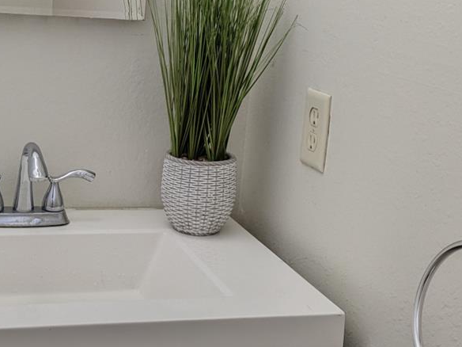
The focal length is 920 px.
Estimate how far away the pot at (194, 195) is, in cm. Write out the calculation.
Endpoints: (198, 160), (198, 237)
True size ≈ 12.8 cm
Apparent size = 237 - 160 = 77 px
Distance = focal length * true size / apparent size = 920 * 12.8 / 77 = 152.9 cm
